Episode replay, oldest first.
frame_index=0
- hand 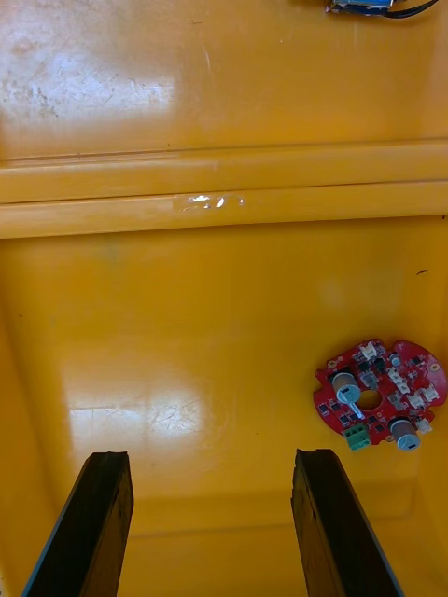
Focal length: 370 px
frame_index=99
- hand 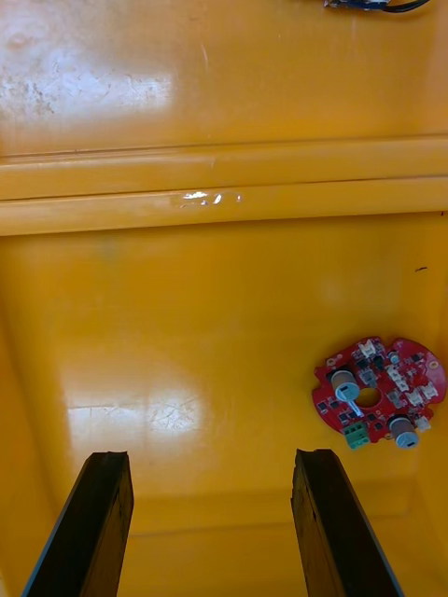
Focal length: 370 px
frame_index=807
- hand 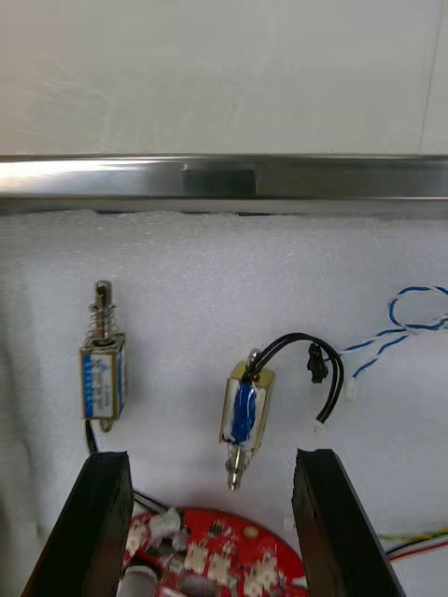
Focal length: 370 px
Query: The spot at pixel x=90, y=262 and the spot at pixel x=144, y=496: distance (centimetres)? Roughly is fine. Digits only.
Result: 11
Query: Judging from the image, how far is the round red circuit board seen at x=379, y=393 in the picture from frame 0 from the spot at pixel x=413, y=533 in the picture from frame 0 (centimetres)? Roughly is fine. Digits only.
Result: 14
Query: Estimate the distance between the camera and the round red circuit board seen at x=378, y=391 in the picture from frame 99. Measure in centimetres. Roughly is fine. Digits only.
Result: 27
